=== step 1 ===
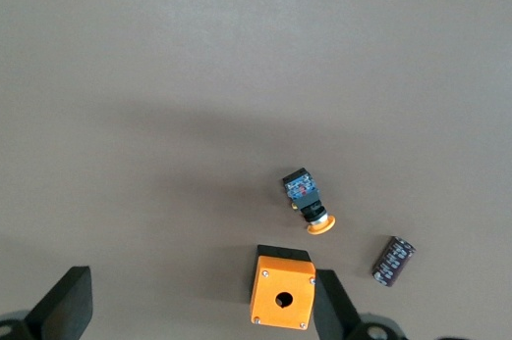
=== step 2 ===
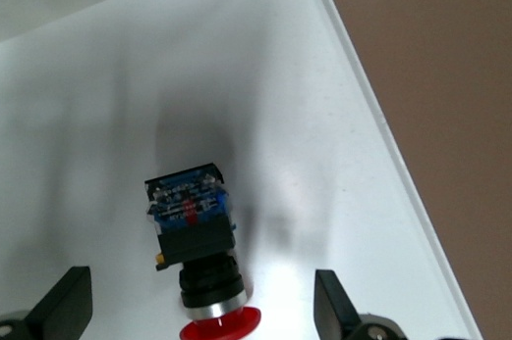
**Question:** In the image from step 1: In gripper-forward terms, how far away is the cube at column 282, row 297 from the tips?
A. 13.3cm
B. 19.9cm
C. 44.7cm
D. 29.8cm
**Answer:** D

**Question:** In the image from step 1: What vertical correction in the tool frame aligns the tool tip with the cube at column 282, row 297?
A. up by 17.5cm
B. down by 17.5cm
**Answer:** B

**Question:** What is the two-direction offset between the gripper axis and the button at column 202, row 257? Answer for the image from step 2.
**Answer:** Left by 0.2cm, up by 0.8cm

